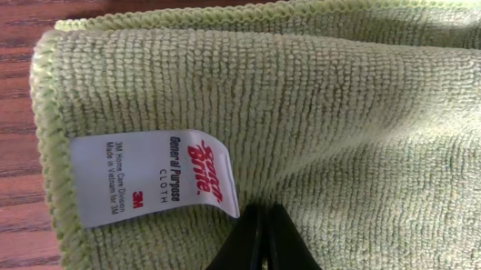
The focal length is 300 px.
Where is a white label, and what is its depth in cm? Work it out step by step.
Position in the image: (151, 178)
Edge pixels: (73, 182), (232, 171)
Size in pixels = sqrt((232 - 73)^2 + (182 - 171)^2) = 159 px
Actual size ≈ 4.2 cm
Distance = focal length * actual size / size in pixels = 300 * 4.2 / 159 = 7.9 cm
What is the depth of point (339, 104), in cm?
8.2
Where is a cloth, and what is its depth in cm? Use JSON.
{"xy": [351, 107], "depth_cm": 8.3}
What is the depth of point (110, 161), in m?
0.080
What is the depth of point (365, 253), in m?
0.098
